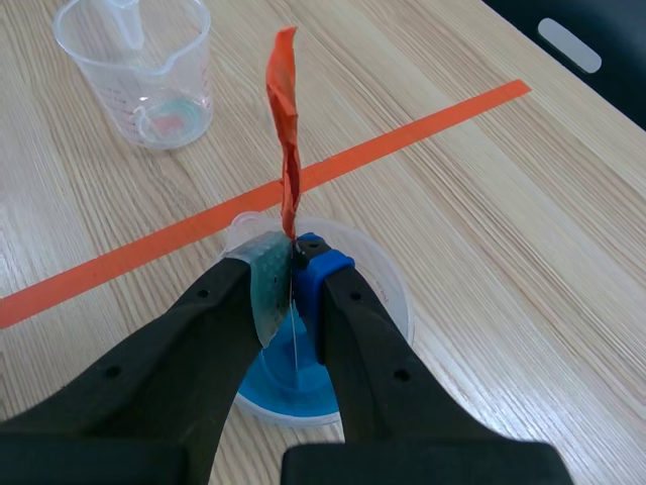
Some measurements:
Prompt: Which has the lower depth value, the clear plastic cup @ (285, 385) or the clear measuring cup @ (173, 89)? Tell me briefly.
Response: the clear plastic cup

